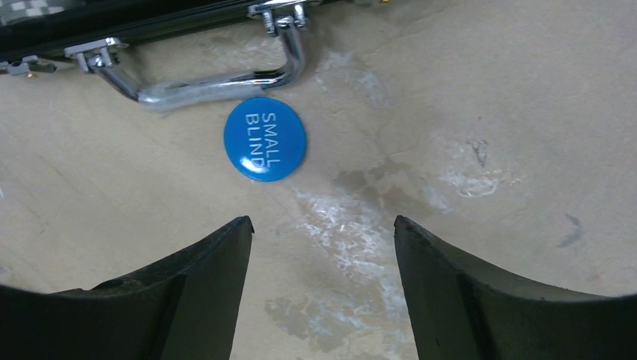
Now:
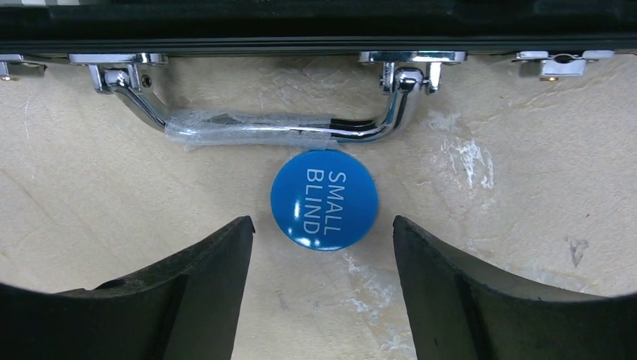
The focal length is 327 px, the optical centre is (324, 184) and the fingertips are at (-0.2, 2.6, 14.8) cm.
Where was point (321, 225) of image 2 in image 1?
[265, 159]
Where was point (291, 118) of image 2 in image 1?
[224, 75]
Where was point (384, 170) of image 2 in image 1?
[306, 107]
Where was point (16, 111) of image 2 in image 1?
[44, 110]
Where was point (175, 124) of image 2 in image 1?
[145, 95]
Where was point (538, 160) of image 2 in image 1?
[426, 77]
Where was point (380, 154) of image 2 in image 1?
[300, 94]
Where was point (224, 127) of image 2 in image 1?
[178, 90]
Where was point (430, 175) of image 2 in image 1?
[342, 105]
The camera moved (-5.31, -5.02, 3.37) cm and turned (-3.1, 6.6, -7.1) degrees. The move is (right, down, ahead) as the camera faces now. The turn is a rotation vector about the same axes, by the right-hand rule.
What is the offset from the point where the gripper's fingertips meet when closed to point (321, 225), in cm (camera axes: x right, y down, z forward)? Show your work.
Match in image 1: (265, 159)
Lens distortion: small
Corrected for the turn = (265, 159) rotated by (3.1, -6.6, 7.1) degrees = (230, 130)
Disparity in y = 130 - 225 = -95 px
Pixels from centre = 130 - 184 = -54 px
Depth = (focal length · move down - pixels from centre · move ahead) / disparity = (327 · (-5.02) - (-54) · 3.37) / (-95) = (-1641.54 - (-181.98)) / (-95) = -1459.56 / (-95) = 15.4 cm
Right of the camera = (x - centre x) · depth / focal length = (321 - 324) · 15.4 / 327 = -0.1 cm
Down from the camera = (y - centre y) · depth / focal length = (225 - 184) · 15.4 / 327 = 1.9 cm
Offset = (right, down, depth) - fingertips = (-0.1, 1.9, 15.4) - (-0.2, 2.6, 14.8) = (0.1, -0.7, 0.6) cm
Would the fingertips close on that exact spot? maybe
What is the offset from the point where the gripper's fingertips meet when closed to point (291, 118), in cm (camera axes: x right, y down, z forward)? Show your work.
Match in image 1: (224, 75)
Lens distortion: small
Corrected for the turn = (224, 75) rotated by (3.1, -6.6, 7.1) degrees = (195, 35)
Disparity in x = 195 - 291 = -96 px
Pixels from centre = 195 - 324 = -129 px
Depth = (focal length · move right - pixels from centre · move ahead) / disparity = (327 · (-5.31) - (-129) · 3.37) / (-96) = (-1736.37 - (-434.73)) / (-96) = -1301.64 / (-96) = 13.6 cm
Right of the camera = (x - centre x) · depth / focal length = (291 - 324) · 13.6 / 327 = -1.4 cm
Down from the camera = (y - centre y) · depth / focal length = (118 - 184) · 13.6 / 327 = -2.7 cm
Offset = (right, down, depth) - fingertips = (-1.4, -2.7, 13.6) - (-0.2, 2.6, 14.8) = (-1.2, -5.3, -1.2) cm
Would the fingertips close on that exact spot? no
